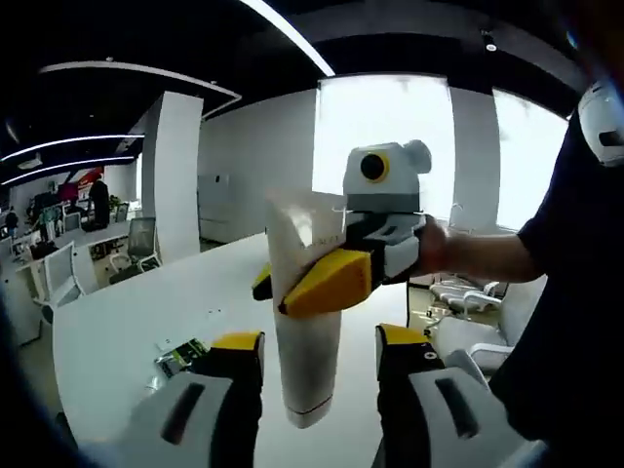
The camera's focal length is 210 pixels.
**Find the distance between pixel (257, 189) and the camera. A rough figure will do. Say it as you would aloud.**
Two hundred ninety-eight centimetres

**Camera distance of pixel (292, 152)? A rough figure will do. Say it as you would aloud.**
Two hundred sixty-five centimetres

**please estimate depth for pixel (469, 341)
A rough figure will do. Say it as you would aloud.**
Eighty-two centimetres

